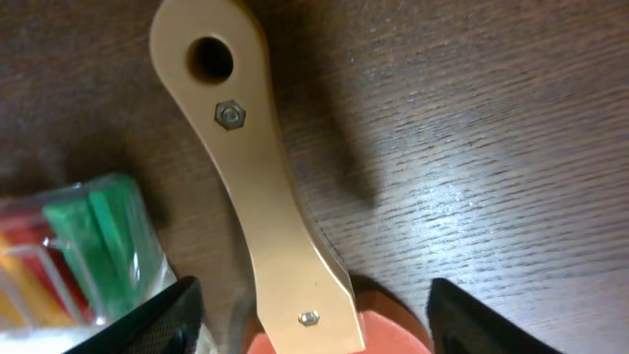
(1) Give the depth of the surface at 148,84 relative to the camera.
Solution: about 0.091 metres
(2) What's the distance to the surface at 540,159 from the camera position?
Solution: about 0.109 metres
(3) depth check: the surface at 291,25 vs the surface at 407,204, which is farther
Solution: the surface at 407,204
